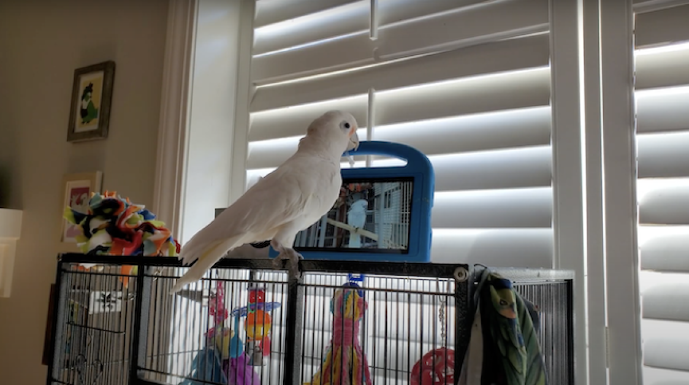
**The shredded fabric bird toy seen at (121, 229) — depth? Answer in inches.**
43.8 in

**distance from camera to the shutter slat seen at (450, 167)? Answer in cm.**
118.4 cm

